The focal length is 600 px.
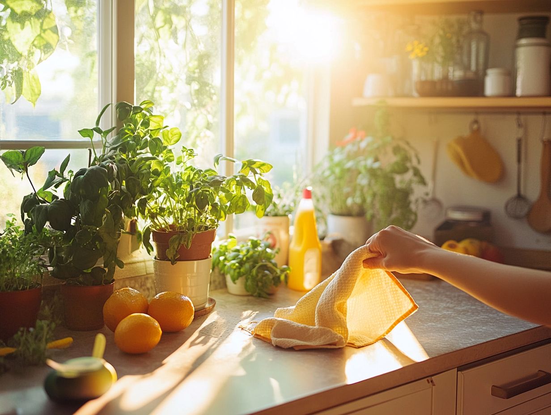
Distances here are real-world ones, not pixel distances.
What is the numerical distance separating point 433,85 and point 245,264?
0.95 metres

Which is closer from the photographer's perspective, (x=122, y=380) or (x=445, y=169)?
(x=122, y=380)

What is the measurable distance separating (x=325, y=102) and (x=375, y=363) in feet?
4.18

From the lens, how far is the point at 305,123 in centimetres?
225

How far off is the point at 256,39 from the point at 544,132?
106 cm

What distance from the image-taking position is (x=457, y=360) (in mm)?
1244

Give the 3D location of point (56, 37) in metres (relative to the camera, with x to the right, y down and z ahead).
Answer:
(-0.51, -0.39, 1.39)

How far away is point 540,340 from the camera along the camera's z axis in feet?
4.76

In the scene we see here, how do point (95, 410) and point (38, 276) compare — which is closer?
point (95, 410)

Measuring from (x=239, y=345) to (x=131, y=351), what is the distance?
22cm

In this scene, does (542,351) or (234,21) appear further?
(234,21)

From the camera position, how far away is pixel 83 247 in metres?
1.25

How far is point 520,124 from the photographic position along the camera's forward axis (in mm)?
2145

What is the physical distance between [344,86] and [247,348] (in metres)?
1.30

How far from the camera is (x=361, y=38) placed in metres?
2.20

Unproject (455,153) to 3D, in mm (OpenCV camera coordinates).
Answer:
(657, -199, 2193)

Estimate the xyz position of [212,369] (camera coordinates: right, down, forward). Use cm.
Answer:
(-12, 30, 112)

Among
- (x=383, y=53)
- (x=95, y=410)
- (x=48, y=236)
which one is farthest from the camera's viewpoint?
(x=383, y=53)

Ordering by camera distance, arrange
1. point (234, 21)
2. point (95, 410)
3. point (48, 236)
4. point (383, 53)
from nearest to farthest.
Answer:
point (95, 410), point (48, 236), point (234, 21), point (383, 53)

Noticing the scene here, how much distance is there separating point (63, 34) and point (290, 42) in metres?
0.93

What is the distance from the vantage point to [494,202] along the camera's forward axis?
2213mm

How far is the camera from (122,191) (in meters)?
1.29

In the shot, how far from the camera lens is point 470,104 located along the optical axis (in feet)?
6.59
